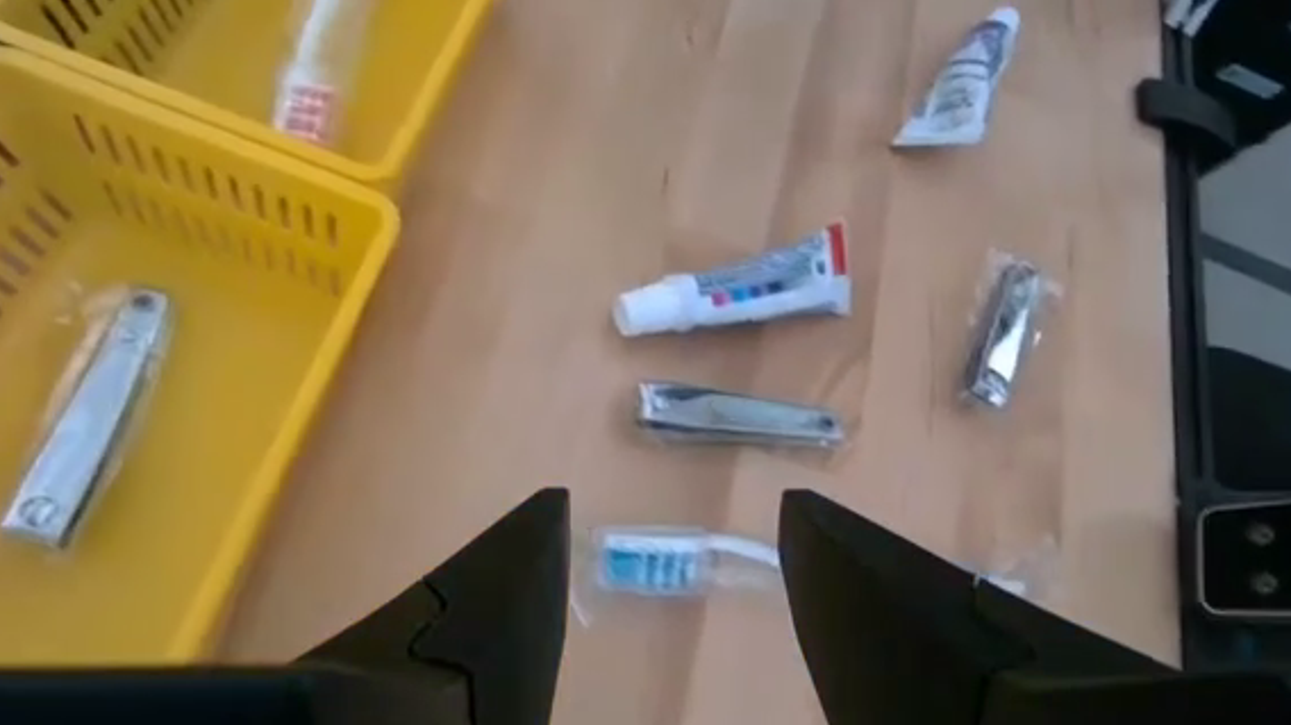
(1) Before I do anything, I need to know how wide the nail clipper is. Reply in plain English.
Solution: roughly 0.6 inches
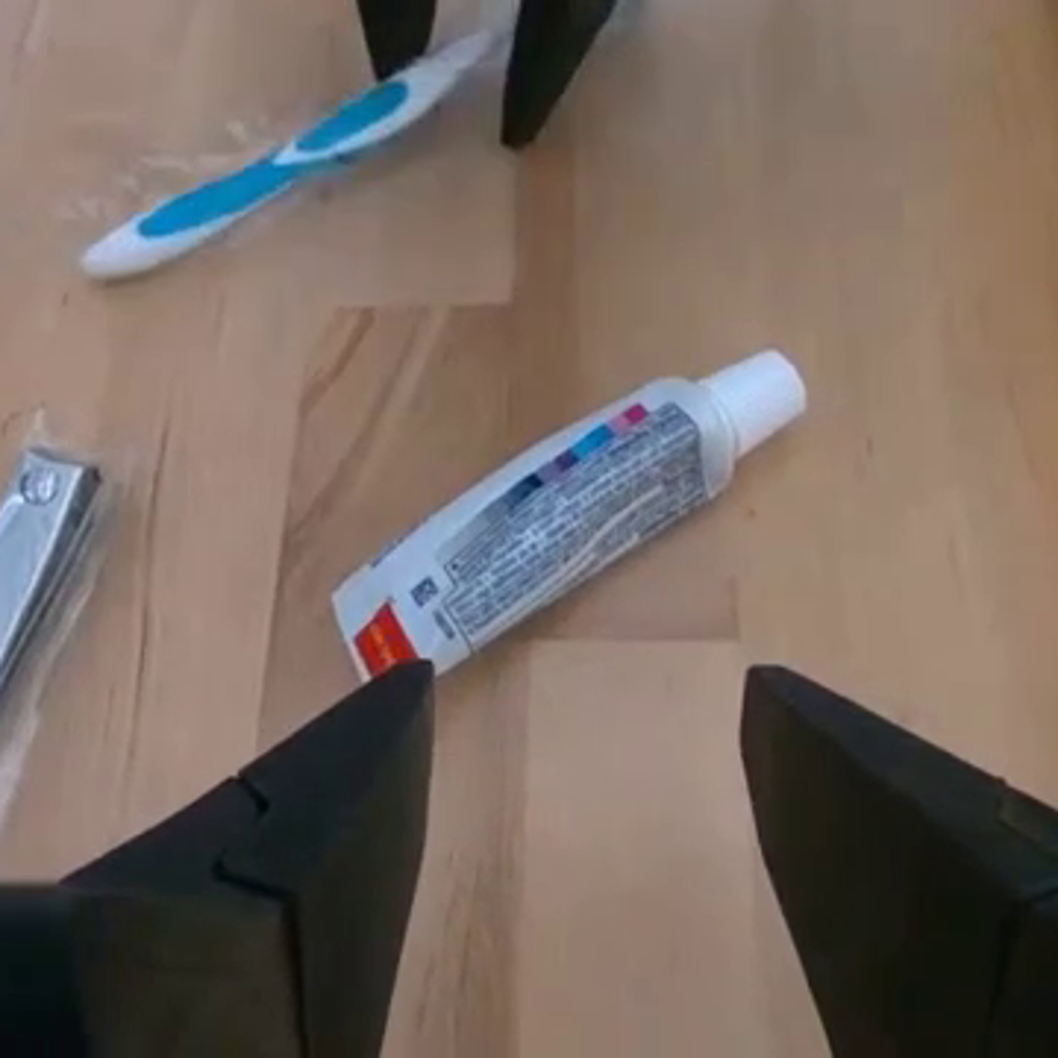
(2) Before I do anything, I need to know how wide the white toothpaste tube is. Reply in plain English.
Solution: roughly 1.0 inches
